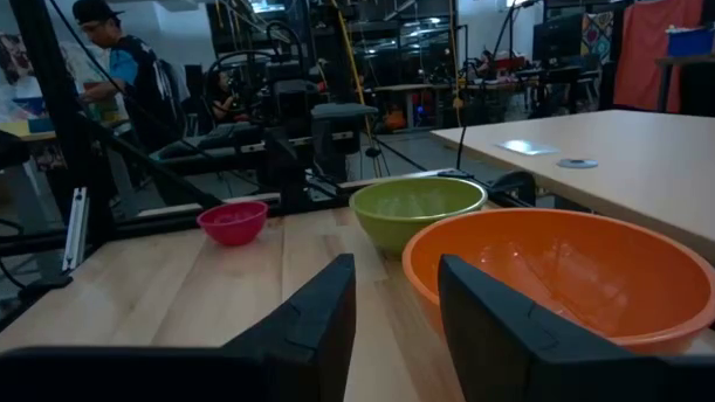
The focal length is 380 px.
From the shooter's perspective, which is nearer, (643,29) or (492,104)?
(643,29)

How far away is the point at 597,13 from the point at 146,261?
533.4 centimetres

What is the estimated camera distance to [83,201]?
2.147ft

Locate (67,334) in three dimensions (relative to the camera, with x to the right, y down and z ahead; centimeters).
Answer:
(-33.1, 15.3, 42.6)

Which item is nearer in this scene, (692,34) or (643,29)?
(692,34)

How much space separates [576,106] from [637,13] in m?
1.038

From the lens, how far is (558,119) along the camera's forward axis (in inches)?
52.35

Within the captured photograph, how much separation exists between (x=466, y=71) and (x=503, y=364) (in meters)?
5.130

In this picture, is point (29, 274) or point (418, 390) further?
point (29, 274)

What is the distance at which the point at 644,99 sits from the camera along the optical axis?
3755mm

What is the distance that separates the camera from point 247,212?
664mm

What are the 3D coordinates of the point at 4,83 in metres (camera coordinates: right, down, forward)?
(-2.200, -0.732, 2.347)

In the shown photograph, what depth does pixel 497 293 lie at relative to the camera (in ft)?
0.261

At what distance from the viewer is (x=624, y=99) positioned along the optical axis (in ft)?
13.156

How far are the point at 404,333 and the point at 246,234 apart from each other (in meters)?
0.335

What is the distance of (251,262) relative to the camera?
0.552 meters

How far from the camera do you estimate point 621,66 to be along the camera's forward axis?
13.313 ft

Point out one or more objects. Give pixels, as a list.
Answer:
- person [121,67]
